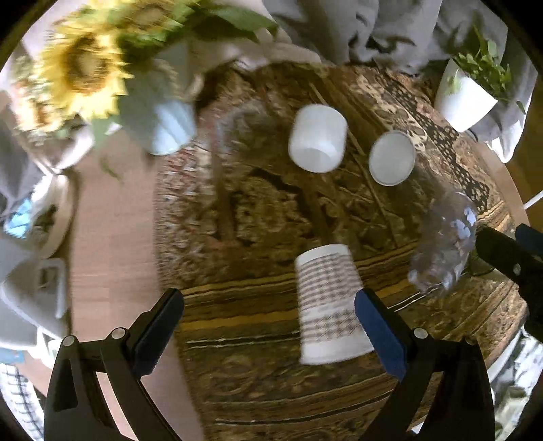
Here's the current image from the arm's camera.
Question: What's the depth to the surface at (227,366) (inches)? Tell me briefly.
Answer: About 6.6 in.

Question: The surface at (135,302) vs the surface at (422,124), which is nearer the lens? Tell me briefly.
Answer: The surface at (135,302) is nearer.

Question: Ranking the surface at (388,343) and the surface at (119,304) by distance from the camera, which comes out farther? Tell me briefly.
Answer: The surface at (119,304) lies farther out.

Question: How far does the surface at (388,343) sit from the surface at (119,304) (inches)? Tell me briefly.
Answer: It's about 10.4 in.

